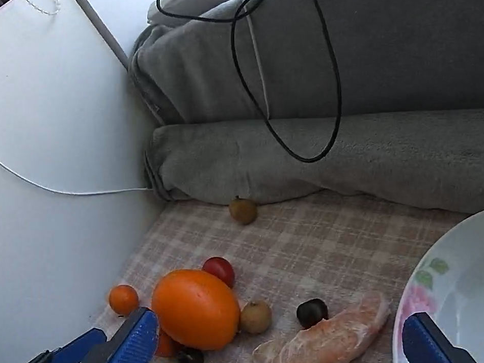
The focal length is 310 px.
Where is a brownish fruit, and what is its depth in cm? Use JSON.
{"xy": [256, 316], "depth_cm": 23.5}
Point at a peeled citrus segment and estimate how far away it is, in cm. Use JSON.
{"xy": [319, 351], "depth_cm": 18.6}
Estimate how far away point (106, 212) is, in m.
0.390
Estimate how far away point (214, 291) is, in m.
0.232
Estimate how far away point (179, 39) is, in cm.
28.9
